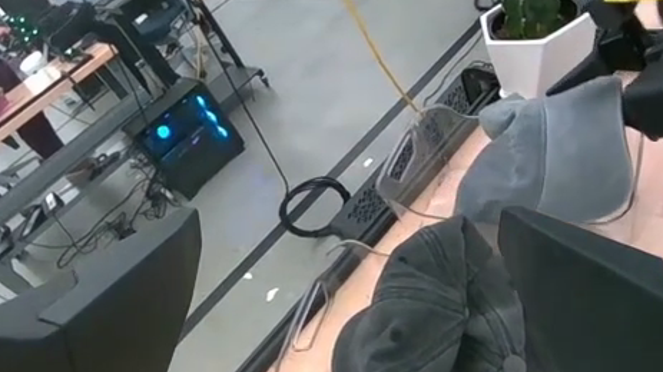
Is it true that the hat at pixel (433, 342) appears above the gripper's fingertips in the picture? No.
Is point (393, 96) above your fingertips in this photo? Yes.
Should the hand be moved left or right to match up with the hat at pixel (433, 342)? Confirmed: right.
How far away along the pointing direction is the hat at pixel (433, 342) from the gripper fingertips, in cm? 18.7 centimetres in the pointing direction.
